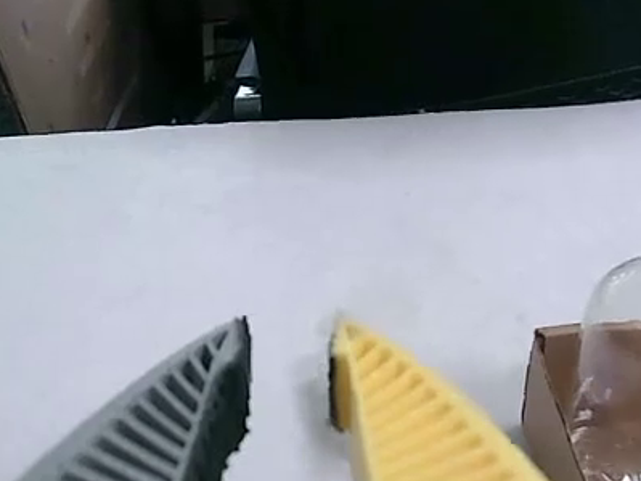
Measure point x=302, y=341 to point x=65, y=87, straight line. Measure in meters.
Around 1.086 m
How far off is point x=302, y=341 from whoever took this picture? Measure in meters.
Around 0.324 m
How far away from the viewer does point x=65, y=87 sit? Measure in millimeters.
Around 1263 mm
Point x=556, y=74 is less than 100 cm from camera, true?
Yes
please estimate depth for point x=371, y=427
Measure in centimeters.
Around 10.6 cm
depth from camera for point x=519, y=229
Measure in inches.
Around 14.6 in
